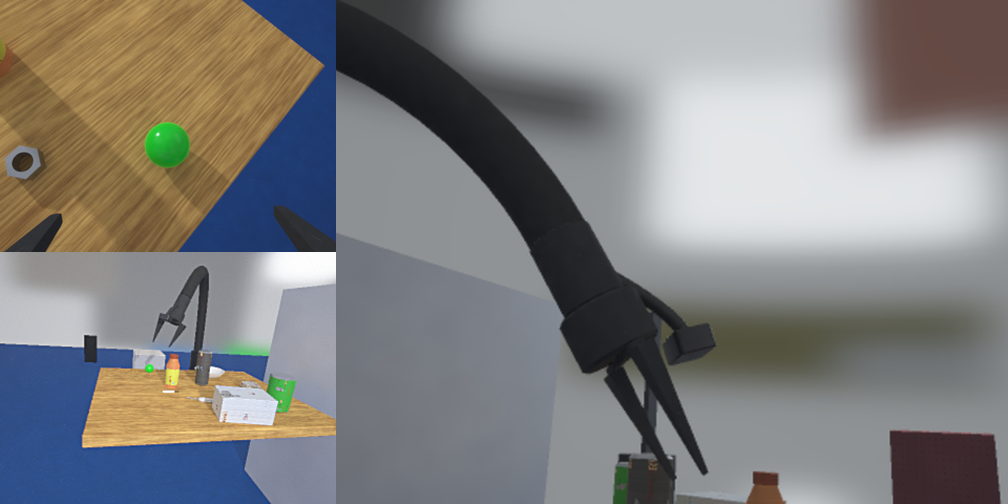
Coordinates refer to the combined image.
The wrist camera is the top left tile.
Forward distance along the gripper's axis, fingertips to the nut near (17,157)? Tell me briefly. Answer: Close to 0.110 m.
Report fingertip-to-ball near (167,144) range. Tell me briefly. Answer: 0.098 m, roughly.
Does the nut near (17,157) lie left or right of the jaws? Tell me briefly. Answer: My answer: left.
